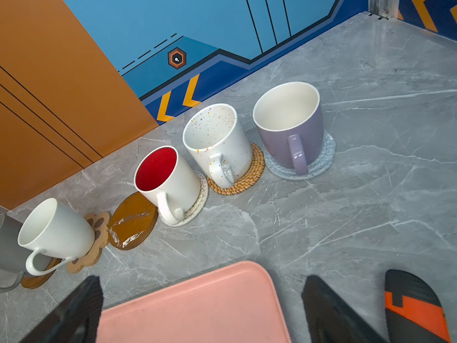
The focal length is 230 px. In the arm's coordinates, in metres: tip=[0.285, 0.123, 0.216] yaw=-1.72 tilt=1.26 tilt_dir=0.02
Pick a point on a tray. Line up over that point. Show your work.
Tray: pixel (212, 320)
Where the gripper would land: (299, 342)
Gap right in the picture: about -0.094 m
Gap up in the picture: about 0.025 m
Picture right, in the arm's axes = (cos(yaw), sin(yaw)) = (cos(-1.72), sin(-1.72)) = (-0.149, -0.989)
Picture up, in the arm's axes = (-sin(yaw), cos(yaw)) = (0.989, -0.149)
Move = gap right * picture right + gap up * picture up = -0.094 * (-0.149, -0.989) + 0.025 * (0.989, -0.149) = (0.039, 0.089) m
Goal = tip + move = (0.285, 0.123) + (0.039, 0.089) = (0.324, 0.212) m
Length of the move = sqrt(0.039^2 + 0.089^2) = 0.097 m
Lined up already (within 0.02 m)? 0.097 >= 0.02, so no
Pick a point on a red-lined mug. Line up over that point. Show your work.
Red-lined mug: pixel (167, 181)
Where the gripper would land: (299, 342)
Gap right in the picture: about -0.120 m
Gap up in the picture: about 0.175 m
Picture right, in the arm's axes = (cos(yaw), sin(yaw)) = (cos(-1.72), sin(-1.72)) = (-0.149, -0.989)
Picture up, in the arm's axes = (-sin(yaw), cos(yaw)) = (0.989, -0.149)
Move = gap right * picture right + gap up * picture up = -0.120 * (-0.149, -0.989) + 0.175 * (0.989, -0.149) = (0.191, 0.093) m
Goal = tip + move = (0.285, 0.123) + (0.191, 0.093) = (0.476, 0.216) m
Length of the move = sqrt(0.191^2 + 0.093^2) = 0.212 m
Lined up already (within 0.02 m)? 0.212 >= 0.02, so no
